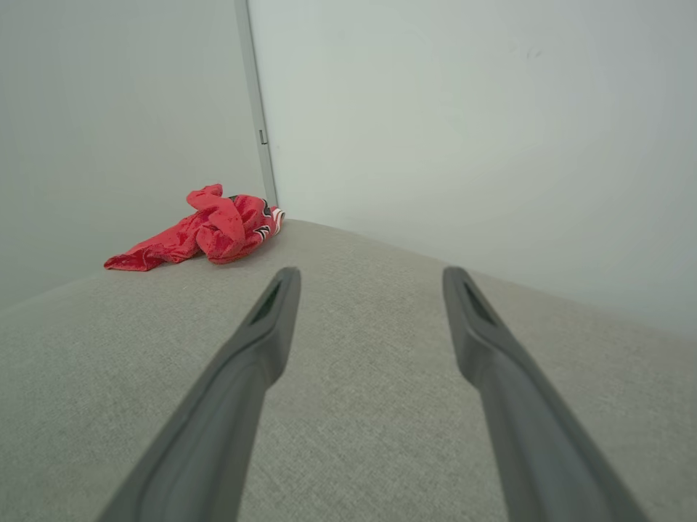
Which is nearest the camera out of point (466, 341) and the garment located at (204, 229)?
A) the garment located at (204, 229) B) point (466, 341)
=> B
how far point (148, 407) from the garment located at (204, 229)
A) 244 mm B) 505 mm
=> A
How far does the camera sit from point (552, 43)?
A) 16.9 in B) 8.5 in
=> A
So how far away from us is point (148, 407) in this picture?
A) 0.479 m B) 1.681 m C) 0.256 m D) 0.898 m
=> C
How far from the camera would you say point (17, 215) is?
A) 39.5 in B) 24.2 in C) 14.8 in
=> B
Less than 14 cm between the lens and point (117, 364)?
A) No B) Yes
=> A
